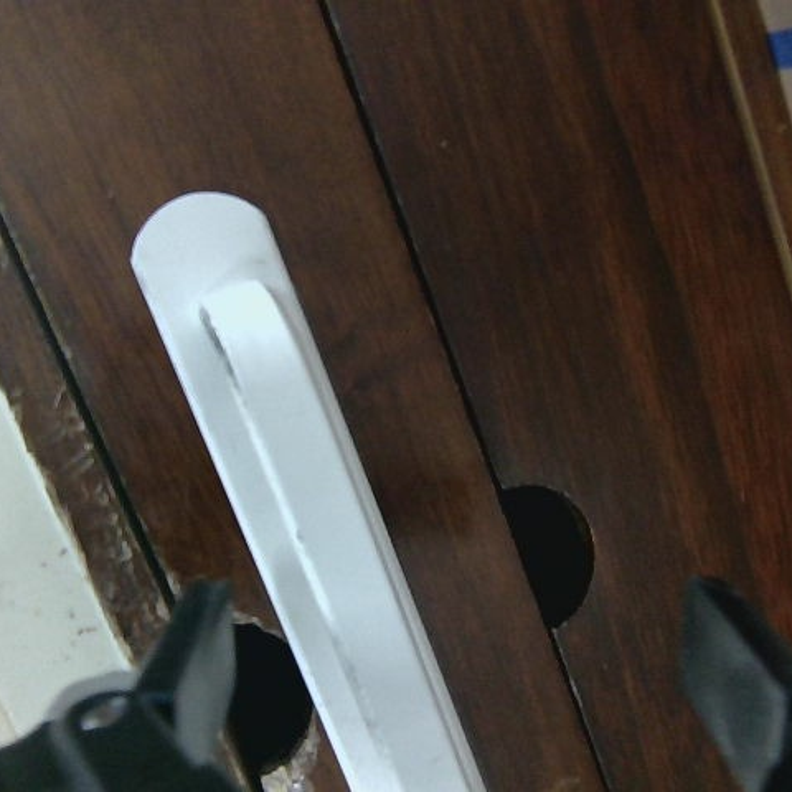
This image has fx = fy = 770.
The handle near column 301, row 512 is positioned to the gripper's left.
